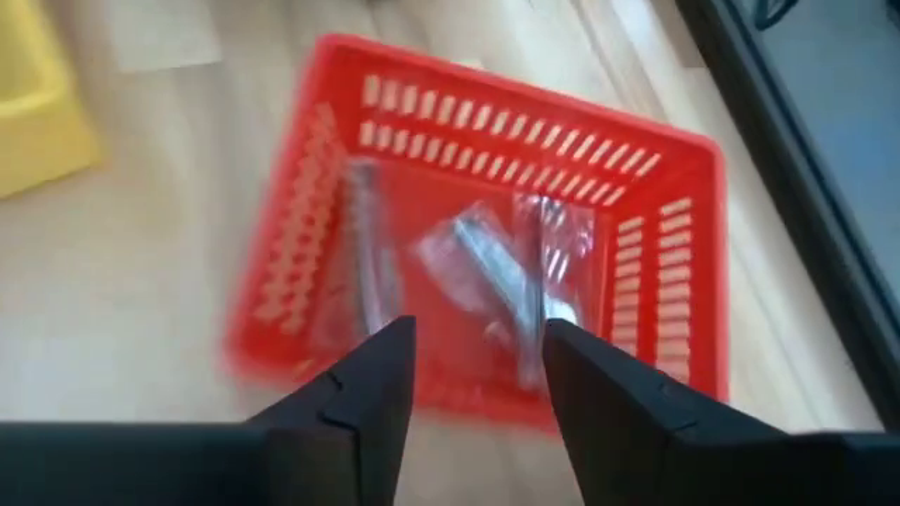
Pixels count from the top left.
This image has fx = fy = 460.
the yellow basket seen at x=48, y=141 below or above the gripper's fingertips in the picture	Above.
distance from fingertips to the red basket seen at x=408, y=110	10 centimetres.
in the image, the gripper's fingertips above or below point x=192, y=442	Above.
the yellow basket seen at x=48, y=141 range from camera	15 centimetres.
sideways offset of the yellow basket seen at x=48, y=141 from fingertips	Left: 14 centimetres.
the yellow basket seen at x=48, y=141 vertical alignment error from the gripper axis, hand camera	Up: 4 centimetres.
